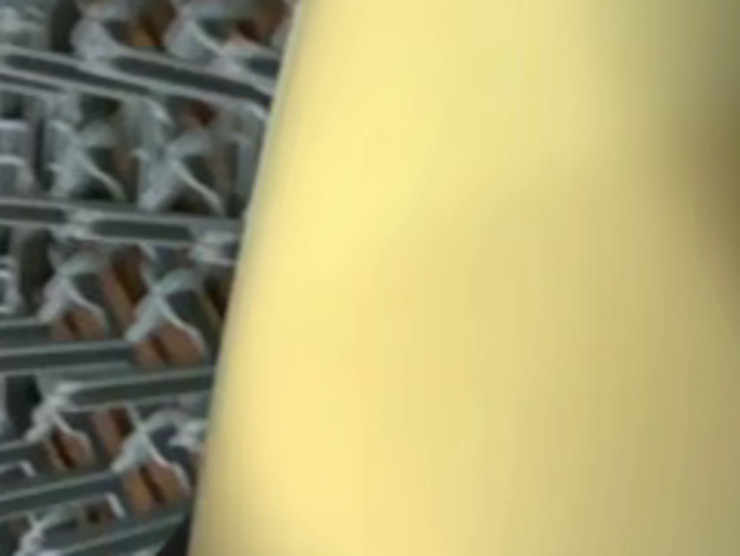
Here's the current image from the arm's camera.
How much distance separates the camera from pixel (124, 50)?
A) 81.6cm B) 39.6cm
B) 39.6cm
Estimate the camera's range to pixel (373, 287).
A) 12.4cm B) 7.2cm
B) 7.2cm
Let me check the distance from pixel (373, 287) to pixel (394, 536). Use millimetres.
17mm.
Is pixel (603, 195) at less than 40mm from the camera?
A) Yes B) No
B) No
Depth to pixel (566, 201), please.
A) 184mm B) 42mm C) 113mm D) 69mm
D) 69mm
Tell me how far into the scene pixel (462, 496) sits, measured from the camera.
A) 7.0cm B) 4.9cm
A) 7.0cm
